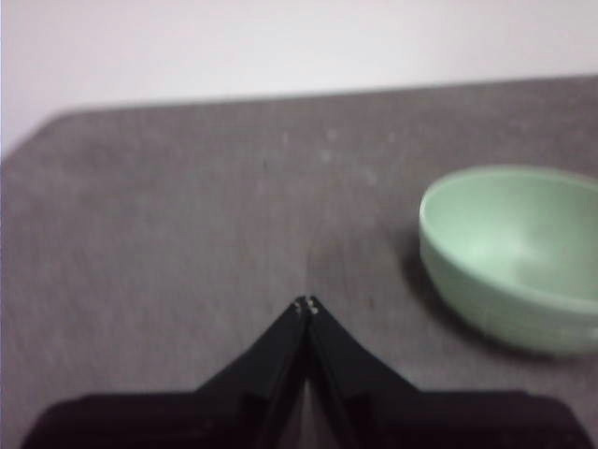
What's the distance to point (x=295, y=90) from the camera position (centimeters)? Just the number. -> 75.4
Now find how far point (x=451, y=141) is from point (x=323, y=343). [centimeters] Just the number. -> 51.4
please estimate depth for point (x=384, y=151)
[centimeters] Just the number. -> 54.1
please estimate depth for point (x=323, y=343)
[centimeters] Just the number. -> 9.9
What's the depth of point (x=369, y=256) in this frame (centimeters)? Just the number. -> 36.0
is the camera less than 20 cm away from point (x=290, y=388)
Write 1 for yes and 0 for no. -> 1
